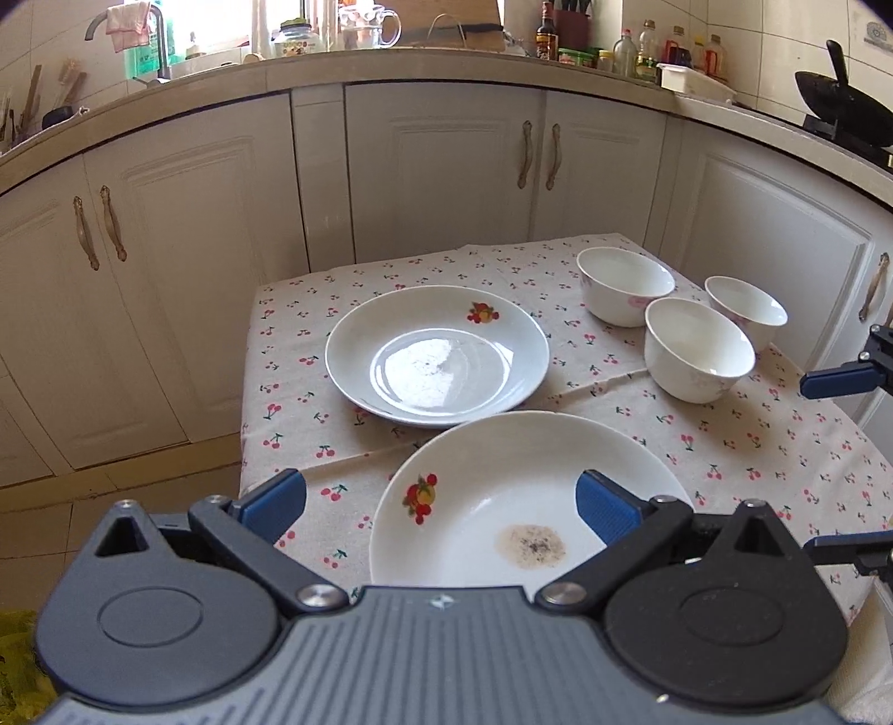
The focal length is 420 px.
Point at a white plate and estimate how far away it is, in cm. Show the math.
Position in the image: (435, 356)
Opposite edges: (325, 356), (548, 356)
Apparent span = 548 − 325 = 223 px
True span ≈ 17.7 cm
Distance from the camera = focal length × true span ÷ apparent span = 420 × 17.7 ÷ 223 = 33.3 cm
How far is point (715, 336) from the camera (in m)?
0.336
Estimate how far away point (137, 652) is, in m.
0.033
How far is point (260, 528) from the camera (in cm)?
10.6
